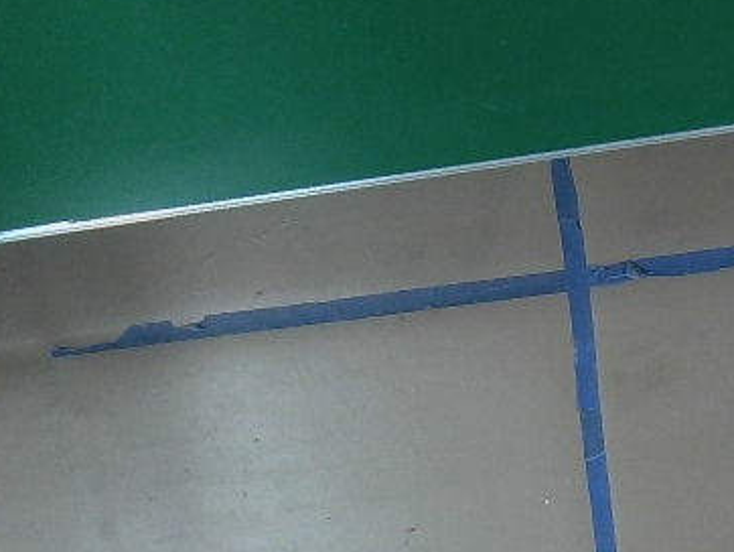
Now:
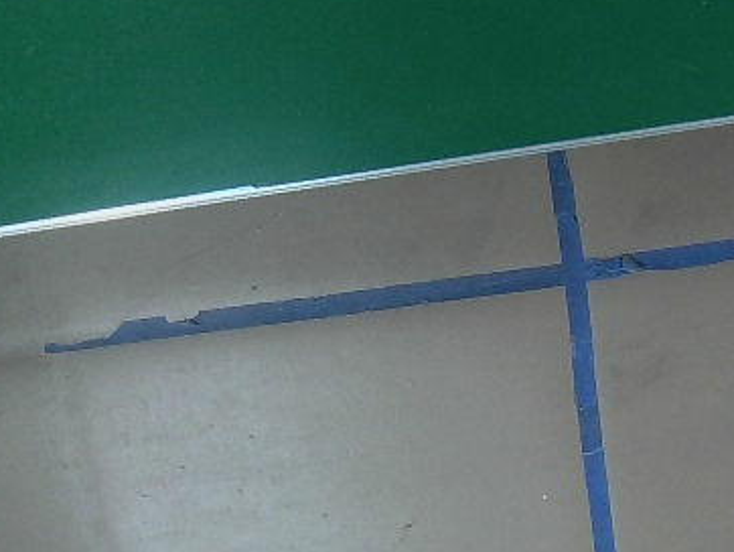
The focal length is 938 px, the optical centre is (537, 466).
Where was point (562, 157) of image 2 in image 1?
[565, 164]
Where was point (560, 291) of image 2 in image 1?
[563, 297]
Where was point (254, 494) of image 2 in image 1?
[258, 497]
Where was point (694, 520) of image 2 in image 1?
[696, 525]
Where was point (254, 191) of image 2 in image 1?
[258, 198]
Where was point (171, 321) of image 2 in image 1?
[177, 325]
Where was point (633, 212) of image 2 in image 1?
[636, 218]
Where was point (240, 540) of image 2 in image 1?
[244, 544]
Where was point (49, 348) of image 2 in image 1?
[56, 351]
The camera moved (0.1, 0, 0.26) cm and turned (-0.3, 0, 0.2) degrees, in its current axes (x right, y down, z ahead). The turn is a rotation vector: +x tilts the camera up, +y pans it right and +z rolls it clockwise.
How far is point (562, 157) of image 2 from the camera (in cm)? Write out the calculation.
Same point in image 1: (565, 164)
Lens distortion: small
Without the rotation = (565, 164) rotated by (0.3, 0, -0.2) degrees = (564, 158)
Shift in x = 564 - 562 = 2 px, too small to triangulate
Depth ~ 42.1 cm
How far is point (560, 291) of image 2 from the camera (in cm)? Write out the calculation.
Same point in image 1: (563, 297)
Lens distortion: small
Without the rotation = (563, 297) rotated by (0.3, 0, -0.2) degrees = (562, 292)
Shift in x = 562 - 560 = 2 px, too small to triangulate
Depth ~ 43.4 cm
